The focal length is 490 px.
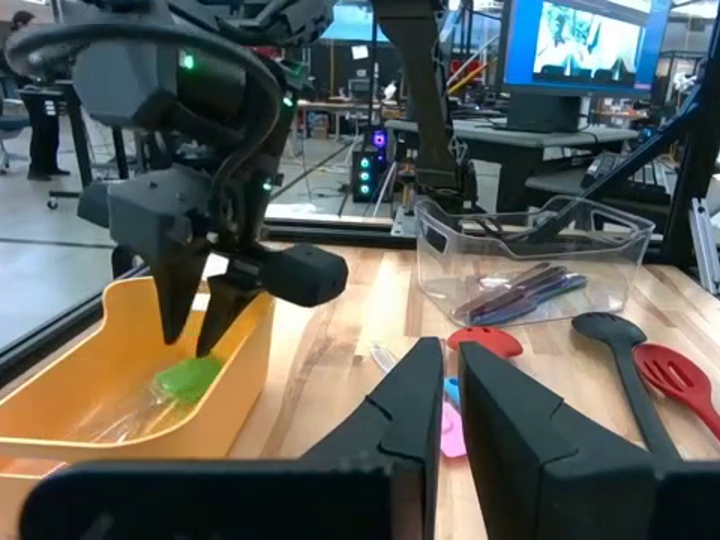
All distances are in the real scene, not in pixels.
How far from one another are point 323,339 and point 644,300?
1.332ft

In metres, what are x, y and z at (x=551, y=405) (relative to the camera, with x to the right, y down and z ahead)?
(0.029, 0.020, 0.070)

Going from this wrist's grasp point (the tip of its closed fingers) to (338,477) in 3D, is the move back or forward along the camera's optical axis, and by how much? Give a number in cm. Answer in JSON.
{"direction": "back", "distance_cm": 7.3}

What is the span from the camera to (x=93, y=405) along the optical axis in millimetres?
369

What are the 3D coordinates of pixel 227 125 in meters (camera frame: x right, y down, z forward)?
(-0.076, -0.084, 0.292)

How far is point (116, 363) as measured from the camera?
0.40 m

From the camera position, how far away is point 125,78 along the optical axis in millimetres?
243

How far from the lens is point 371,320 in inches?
20.64

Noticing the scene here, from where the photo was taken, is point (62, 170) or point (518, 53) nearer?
point (518, 53)

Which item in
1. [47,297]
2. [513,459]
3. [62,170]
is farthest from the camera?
[62,170]

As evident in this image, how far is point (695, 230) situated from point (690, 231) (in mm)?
28

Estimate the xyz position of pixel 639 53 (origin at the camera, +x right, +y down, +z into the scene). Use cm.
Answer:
(64.7, -50.3, 106.2)

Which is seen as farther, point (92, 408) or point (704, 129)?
point (704, 129)

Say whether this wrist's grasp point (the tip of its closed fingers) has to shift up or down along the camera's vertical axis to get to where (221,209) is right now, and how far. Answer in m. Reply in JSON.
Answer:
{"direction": "up", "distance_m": 0.057}

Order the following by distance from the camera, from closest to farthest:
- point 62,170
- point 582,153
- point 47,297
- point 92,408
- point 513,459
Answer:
point 513,459 < point 92,408 < point 582,153 < point 47,297 < point 62,170

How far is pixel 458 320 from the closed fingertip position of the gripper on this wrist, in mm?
428

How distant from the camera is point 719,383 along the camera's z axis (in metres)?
0.42

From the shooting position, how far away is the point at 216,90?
0.888ft

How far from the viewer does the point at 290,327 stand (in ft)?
1.67

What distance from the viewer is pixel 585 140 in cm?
106.5

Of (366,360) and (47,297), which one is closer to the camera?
(366,360)

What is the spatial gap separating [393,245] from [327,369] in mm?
342

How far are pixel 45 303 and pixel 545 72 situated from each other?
2.25 meters

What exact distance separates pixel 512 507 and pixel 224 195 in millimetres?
273

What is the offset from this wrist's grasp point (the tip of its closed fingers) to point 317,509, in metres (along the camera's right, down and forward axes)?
(-0.024, -0.002, -0.072)

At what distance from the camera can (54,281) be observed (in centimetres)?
246.8
